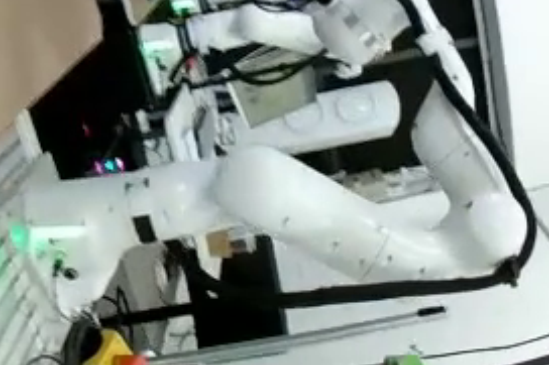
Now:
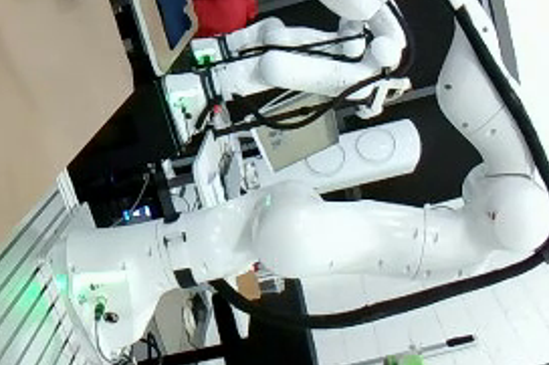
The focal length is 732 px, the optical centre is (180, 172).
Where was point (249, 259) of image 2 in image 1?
[219, 218]
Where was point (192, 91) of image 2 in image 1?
[167, 43]
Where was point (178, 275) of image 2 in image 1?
[140, 229]
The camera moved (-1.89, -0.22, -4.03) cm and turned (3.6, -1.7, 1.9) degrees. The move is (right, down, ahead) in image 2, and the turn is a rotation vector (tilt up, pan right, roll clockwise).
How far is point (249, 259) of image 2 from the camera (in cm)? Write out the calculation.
Match in image 1: (219, 218)
Lens distortion: small
With the camera's turn undone = (219, 218) rotated by (-3.6, 1.7, -1.9) degrees = (243, 263)
Shift in x = 243 − 249 = -6 px, too small to triangulate
Depth ≈ 107.2 cm
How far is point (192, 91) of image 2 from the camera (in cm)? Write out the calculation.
Match in image 1: (167, 43)
Lens distortion: small
With the camera's turn undone = (167, 43) rotated by (-3.6, 1.7, -1.9) degrees = (185, 90)
Shift in x = 185 − 192 = -7 px, too small to triangulate
Depth ≈ 222.4 cm
